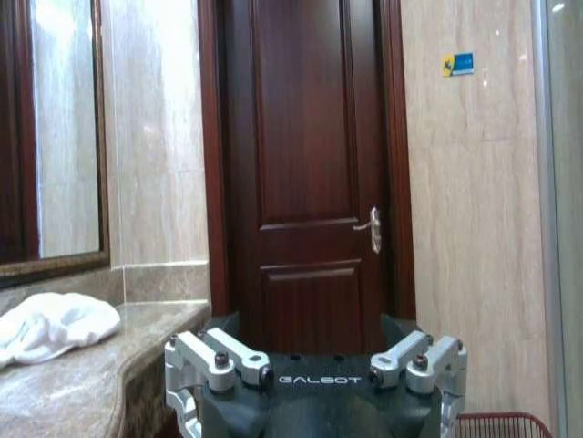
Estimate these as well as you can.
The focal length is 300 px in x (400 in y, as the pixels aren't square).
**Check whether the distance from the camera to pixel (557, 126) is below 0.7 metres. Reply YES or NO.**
NO

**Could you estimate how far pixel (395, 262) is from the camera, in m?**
The depth is 1.23 metres.

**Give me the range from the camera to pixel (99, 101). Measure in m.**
Roughly 1.16 metres from the viewpoint.

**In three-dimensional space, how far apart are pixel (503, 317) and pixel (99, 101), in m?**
Around 1.73 metres.

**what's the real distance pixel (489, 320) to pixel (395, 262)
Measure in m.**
Estimated: 0.41 metres.

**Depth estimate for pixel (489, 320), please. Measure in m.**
I'd say 1.20 metres.

